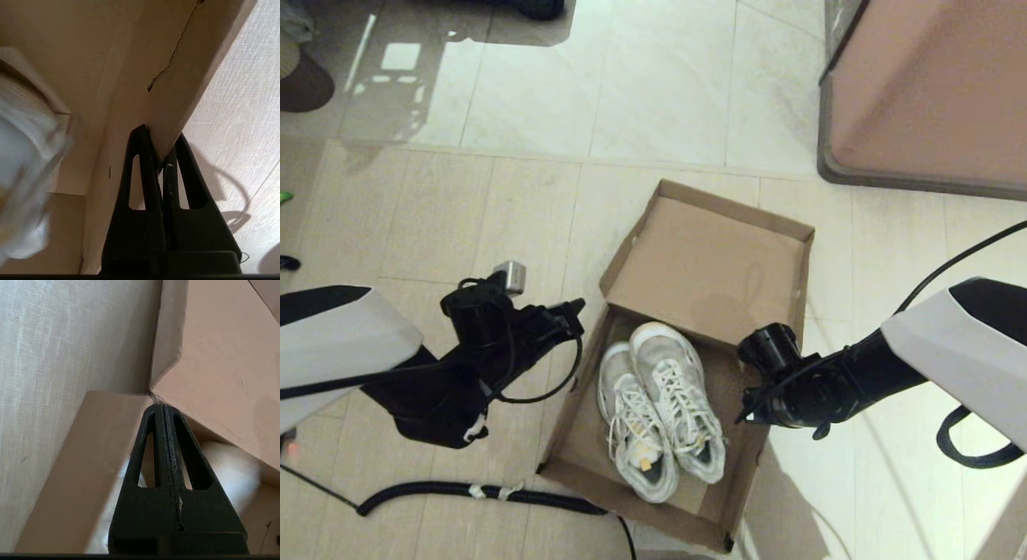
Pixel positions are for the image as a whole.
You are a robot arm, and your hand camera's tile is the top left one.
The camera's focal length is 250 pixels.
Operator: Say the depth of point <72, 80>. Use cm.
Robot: 21 cm
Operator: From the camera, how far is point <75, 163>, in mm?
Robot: 267 mm
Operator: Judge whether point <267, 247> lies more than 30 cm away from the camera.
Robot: yes
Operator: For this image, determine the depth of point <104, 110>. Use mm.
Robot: 229 mm
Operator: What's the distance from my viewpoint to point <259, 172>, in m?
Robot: 0.34 m
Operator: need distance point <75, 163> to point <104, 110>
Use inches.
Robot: 3 in
